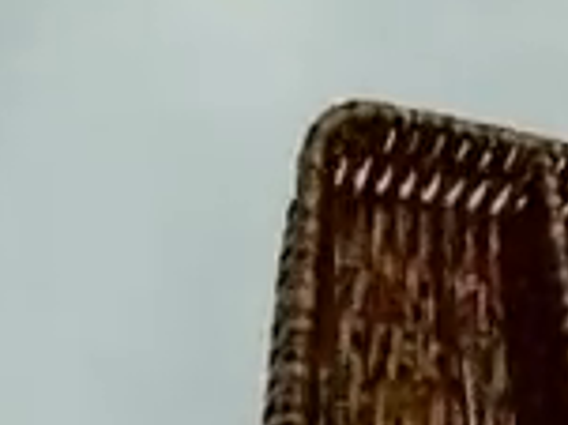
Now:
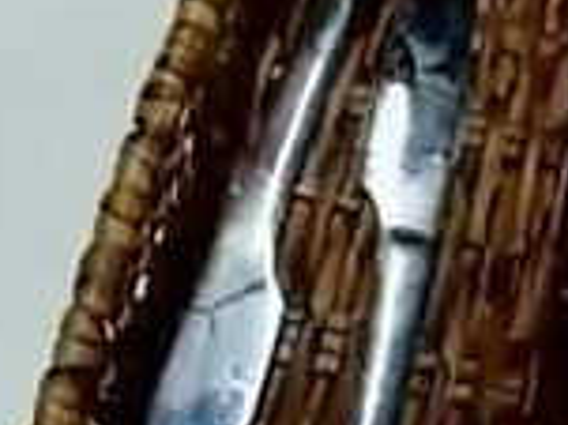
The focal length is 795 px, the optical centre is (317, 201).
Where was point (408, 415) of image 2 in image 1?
out of view
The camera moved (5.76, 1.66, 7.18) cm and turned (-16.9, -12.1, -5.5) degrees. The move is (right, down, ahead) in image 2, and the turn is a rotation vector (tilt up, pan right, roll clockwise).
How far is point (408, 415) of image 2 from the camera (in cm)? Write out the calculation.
Match in image 1: out of view, so can't triangulate
Depth ≈ 15.1 cm
